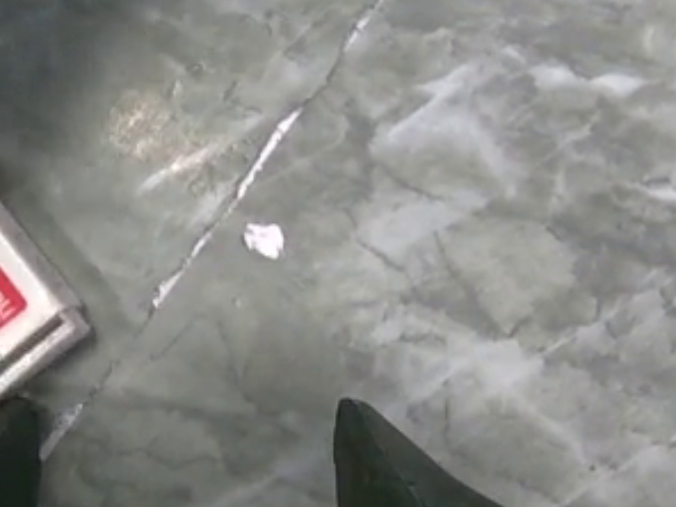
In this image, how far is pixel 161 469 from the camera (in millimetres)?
148

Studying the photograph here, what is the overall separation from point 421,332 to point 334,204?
26mm

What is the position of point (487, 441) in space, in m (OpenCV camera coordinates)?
(0.025, 0.032, 0.156)

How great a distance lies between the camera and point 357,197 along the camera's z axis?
155 millimetres

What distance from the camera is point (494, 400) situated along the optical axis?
0.513ft

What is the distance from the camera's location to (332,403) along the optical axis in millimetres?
153

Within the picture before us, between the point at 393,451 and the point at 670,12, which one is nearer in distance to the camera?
the point at 393,451

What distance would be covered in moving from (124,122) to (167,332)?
3.6cm

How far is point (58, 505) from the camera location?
14.5cm

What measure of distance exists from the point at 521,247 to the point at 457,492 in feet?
0.208

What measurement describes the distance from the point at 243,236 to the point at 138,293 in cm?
2.0

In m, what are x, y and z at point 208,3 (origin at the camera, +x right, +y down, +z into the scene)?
(-0.022, -0.042, 0.154)

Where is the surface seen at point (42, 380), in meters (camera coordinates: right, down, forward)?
(-0.050, 0.021, 0.146)

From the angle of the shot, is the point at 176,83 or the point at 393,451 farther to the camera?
the point at 176,83

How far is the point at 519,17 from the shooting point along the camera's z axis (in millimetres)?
161

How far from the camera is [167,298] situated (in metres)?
0.150

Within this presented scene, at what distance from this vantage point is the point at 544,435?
157 millimetres

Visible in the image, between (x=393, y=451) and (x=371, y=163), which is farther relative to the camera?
(x=371, y=163)

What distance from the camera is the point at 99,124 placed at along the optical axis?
0.494ft

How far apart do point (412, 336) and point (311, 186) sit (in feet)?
0.101

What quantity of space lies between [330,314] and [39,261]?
0.161 ft
